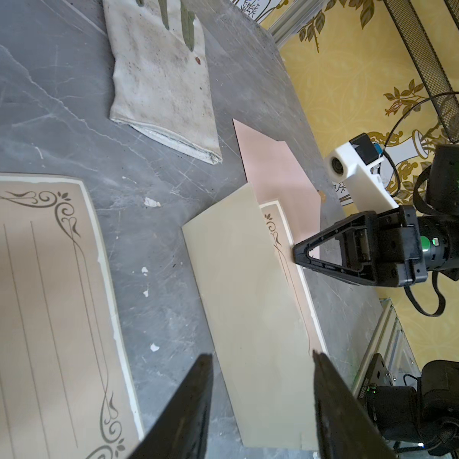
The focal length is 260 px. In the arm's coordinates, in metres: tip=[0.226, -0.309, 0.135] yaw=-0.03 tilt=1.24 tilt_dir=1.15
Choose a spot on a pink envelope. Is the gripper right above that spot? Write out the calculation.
Pink envelope: at (271, 167)
Spot straight below the gripper: (113, 383)
Offset right in the picture ≈ 0.159 m
Offset up in the picture ≈ 0.294 m
Picture right, in the arm's axes = (cos(yaw), sin(yaw)) = (cos(-0.03), sin(-0.03)) = (1.000, -0.030)
Picture up, in the arm's axes = (-sin(yaw), cos(yaw)) = (0.030, 1.000)
Move = offset right × picture right + offset up × picture up = 0.159 × (1.000, -0.030) + 0.294 × (0.030, 1.000) = (0.168, 0.289) m
New position = tip + move = (0.226, -0.309) + (0.168, 0.289) = (0.394, -0.020) m
Distance to move = √(0.168² + 0.289²) = 0.334 m
Lined up (within 0.02 m)? 0.334 ≥ 0.02, so no
